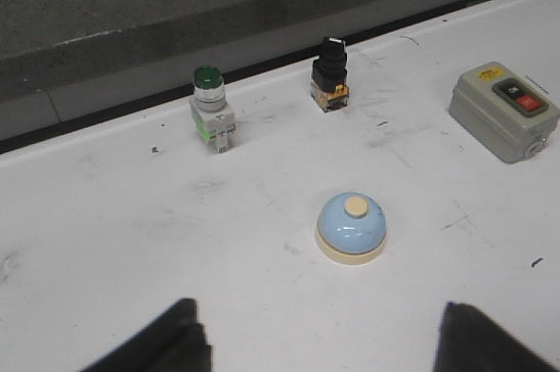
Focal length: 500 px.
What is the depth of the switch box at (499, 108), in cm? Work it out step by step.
Physical size: about 11.0 cm
Endpoints: (460, 76), (544, 145)
Apparent size = sqrt((544 - 460)^2 + (145 - 76)^2) = 109 px
Distance from the camera = focal length * physical size / apparent size = 500 * 11.0 / 109 = 50.5 cm
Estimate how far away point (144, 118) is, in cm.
51.3
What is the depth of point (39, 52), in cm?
41.8
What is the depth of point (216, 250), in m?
0.426
